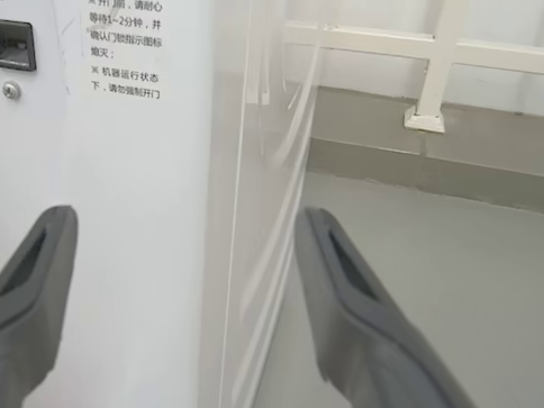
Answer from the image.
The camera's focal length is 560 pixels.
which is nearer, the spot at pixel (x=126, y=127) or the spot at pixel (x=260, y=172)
spot at pixel (x=126, y=127)
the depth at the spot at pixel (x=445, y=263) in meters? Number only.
0.949
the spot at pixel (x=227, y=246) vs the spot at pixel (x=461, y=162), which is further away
spot at pixel (x=461, y=162)
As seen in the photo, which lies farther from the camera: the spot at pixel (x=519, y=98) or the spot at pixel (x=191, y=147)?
spot at pixel (x=519, y=98)
